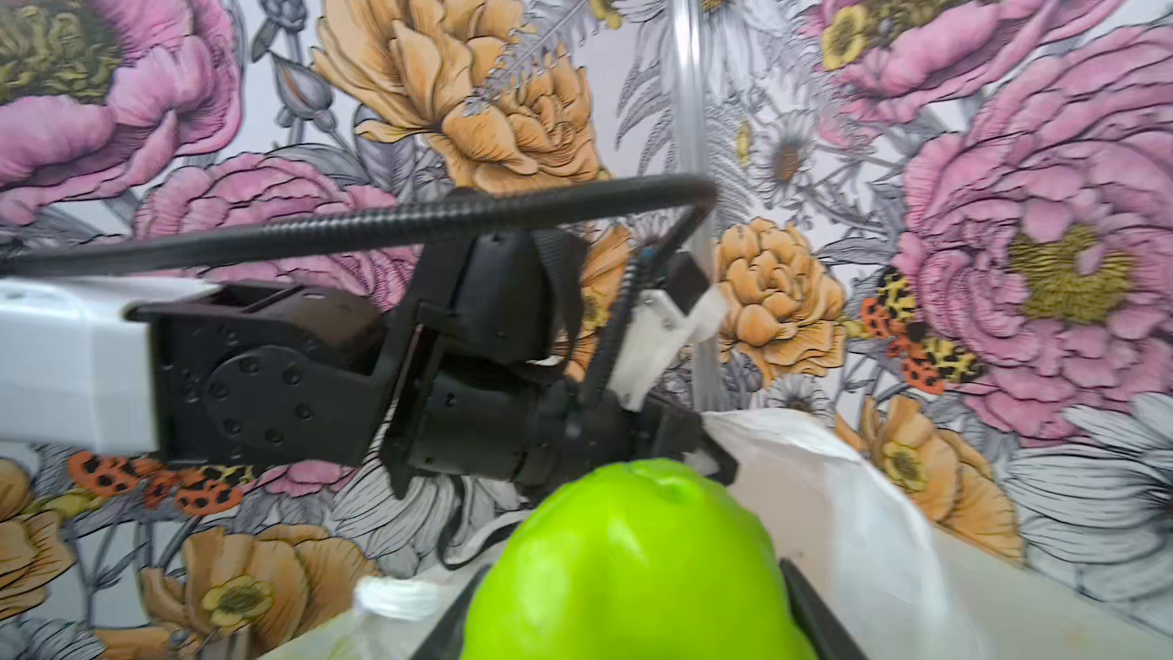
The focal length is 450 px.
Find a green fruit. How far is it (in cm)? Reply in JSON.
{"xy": [603, 628], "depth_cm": 6.5}
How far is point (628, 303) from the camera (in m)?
0.21
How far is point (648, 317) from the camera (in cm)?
25.0
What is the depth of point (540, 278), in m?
0.19
